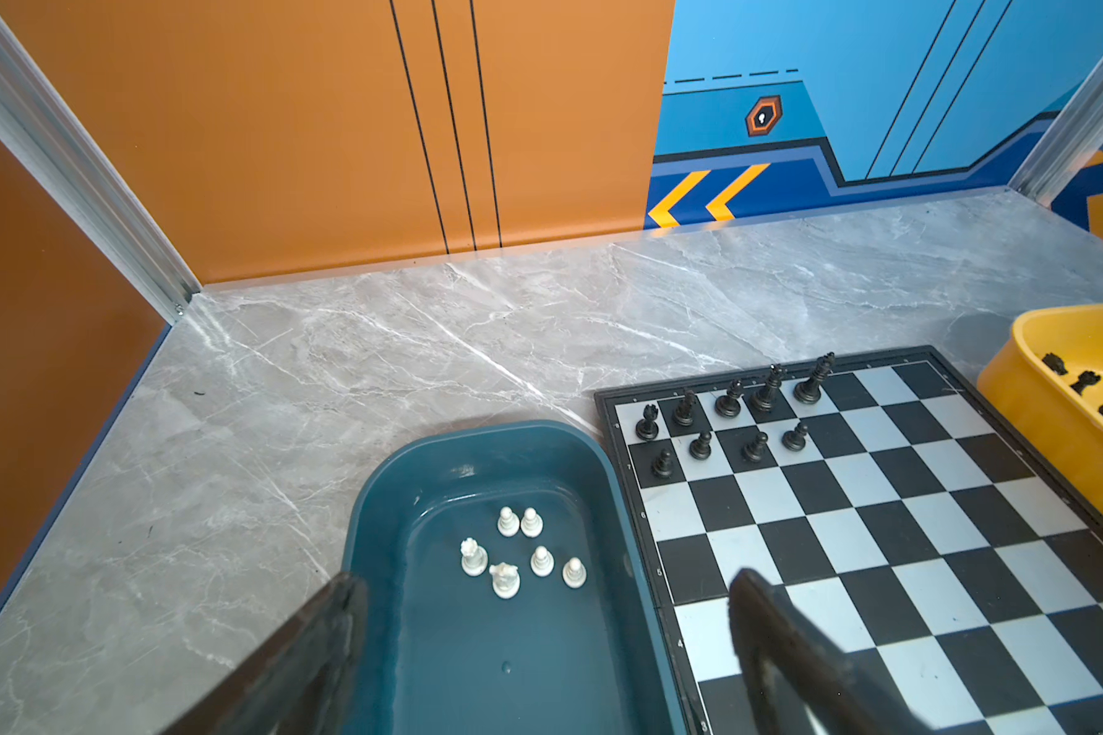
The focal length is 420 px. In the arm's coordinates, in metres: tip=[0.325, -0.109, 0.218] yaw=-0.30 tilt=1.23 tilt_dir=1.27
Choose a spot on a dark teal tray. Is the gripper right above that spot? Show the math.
Dark teal tray: at (546, 661)
Where the gripper would land: (547, 711)
Gap right in the picture ≈ 0.000 m
Gap up in the picture ≈ 0.022 m
Picture right, in the arm's axes = (cos(yaw), sin(yaw)) = (cos(-0.30), sin(-0.30)) = (0.955, -0.296)
Picture up, in the arm's axes = (-sin(yaw), cos(yaw)) = (0.296, 0.955)
Move = gap right × picture right + gap up × picture up = 0.000 × (0.955, -0.296) + 0.022 × (0.296, 0.955) = (0.007, 0.021) m
New position = tip + move = (0.325, -0.109) + (0.007, 0.021) = (0.332, -0.088) m
Distance to move = √(0.007² + 0.021²) = 0.022 m
Lined up (within 0.02 m)? 0.022 ≥ 0.02, so no
